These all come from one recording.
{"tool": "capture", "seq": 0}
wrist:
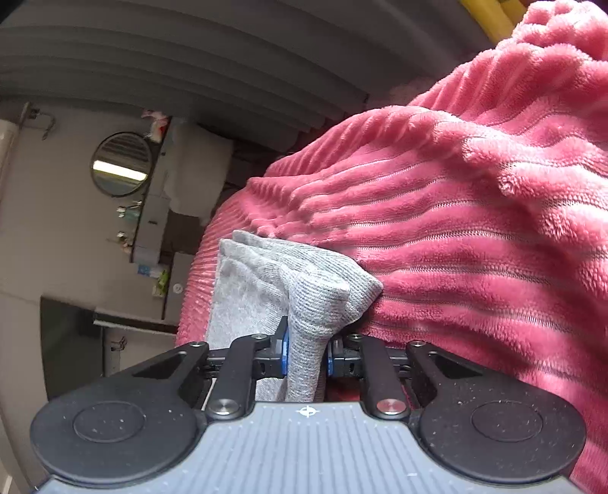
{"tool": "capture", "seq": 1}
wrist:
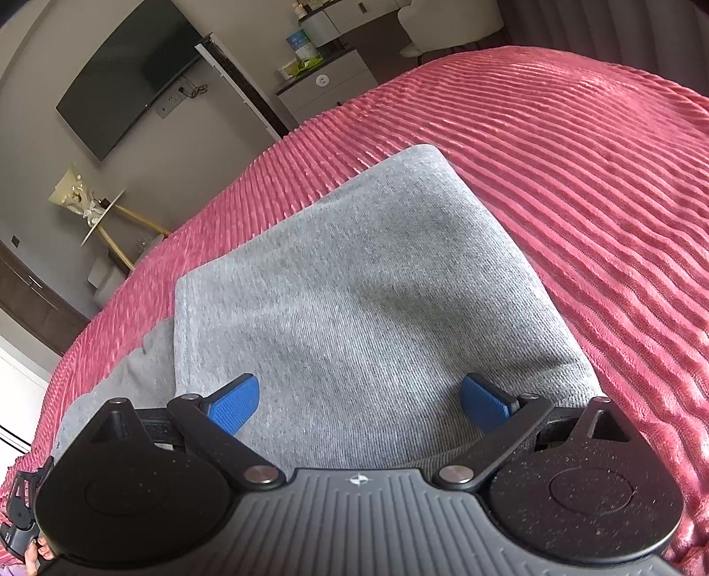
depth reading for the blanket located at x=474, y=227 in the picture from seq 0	0.087 m
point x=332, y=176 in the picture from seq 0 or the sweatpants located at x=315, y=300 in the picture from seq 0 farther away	point x=332, y=176 in the picture from seq 0
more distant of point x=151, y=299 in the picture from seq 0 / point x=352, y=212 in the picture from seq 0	point x=151, y=299 in the picture from seq 0
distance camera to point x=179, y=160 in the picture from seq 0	1.247 m
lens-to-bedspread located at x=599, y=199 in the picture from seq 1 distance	0.169 m
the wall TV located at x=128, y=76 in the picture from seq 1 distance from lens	1.236 m
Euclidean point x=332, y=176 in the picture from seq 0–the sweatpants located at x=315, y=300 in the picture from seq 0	0.096 m
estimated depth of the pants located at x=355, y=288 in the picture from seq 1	0.205 m
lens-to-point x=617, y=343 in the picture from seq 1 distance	0.122 m
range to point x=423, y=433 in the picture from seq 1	0.138 m
